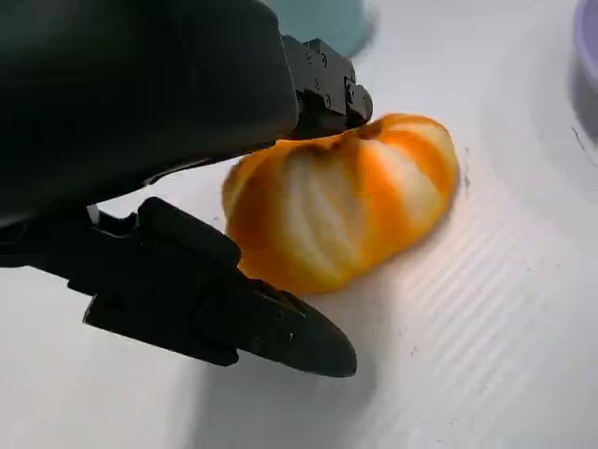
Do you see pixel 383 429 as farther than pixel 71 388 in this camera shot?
No

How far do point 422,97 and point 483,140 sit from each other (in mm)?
53

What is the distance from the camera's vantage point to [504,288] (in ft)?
0.417

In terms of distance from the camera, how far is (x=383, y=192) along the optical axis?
0.139 metres

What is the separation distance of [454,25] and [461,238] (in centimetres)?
16.7

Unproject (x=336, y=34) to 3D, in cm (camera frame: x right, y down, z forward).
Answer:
(2.1, -12.3, 23.3)

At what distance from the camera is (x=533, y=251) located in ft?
0.424

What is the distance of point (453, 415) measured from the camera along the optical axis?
112mm

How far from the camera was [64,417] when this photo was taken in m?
0.194

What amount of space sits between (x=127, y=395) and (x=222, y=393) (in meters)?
0.060

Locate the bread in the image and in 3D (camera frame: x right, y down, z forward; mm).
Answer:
(354, 206), at (19, -7, 140)

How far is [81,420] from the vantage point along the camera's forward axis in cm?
18.7

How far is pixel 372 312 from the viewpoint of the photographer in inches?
5.70

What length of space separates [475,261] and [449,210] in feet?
0.087

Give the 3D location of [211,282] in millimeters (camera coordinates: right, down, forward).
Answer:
(-22, 14, 89)

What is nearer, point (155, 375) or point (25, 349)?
point (155, 375)

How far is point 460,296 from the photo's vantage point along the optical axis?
0.435 ft

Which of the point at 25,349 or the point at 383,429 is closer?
the point at 383,429
